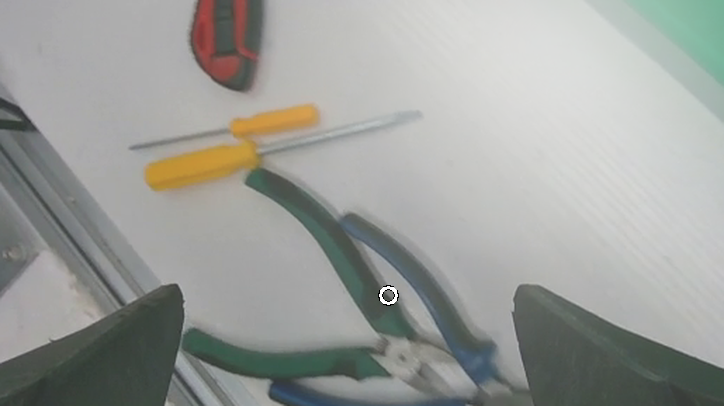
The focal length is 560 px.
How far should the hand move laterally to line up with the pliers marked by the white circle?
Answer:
2.2 centimetres to the right
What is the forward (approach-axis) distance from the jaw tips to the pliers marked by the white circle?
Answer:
Roughly 8.0 centimetres
